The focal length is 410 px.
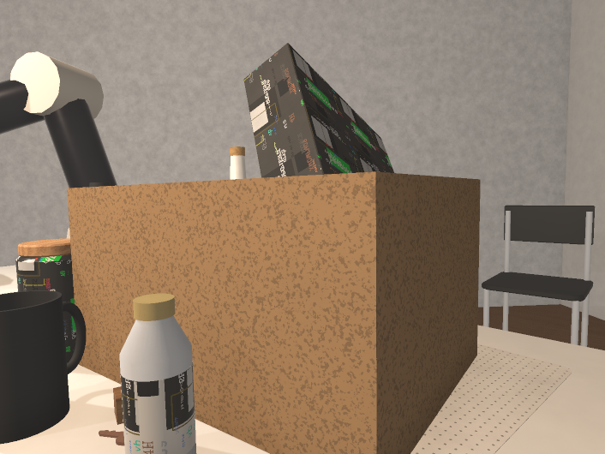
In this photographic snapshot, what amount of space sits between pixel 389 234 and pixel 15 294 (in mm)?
374

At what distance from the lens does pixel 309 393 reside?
0.978 feet

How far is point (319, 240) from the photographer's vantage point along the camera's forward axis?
0.929 ft

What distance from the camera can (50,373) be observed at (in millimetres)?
363

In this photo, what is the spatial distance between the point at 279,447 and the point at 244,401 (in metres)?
0.045

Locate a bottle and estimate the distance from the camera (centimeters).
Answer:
[158, 394], 28.5 centimeters

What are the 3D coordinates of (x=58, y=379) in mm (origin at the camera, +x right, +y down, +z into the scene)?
(-228, 142, 372)

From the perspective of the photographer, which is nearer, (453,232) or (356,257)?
(356,257)

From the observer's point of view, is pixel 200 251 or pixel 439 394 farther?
pixel 439 394

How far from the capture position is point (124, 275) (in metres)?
0.425

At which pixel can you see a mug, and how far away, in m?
(16,363), 0.340 m

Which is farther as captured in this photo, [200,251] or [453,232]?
[453,232]

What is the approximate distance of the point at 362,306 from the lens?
0.268 meters

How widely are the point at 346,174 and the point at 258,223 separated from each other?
84mm

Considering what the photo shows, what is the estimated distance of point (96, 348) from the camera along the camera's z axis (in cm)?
47.1

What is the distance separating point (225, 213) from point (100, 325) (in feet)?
0.809

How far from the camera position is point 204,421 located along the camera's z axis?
1.210 feet

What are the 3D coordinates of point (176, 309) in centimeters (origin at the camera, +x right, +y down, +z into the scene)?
(-11.8, 7.8, 37.9)

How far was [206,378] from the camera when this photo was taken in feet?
1.188
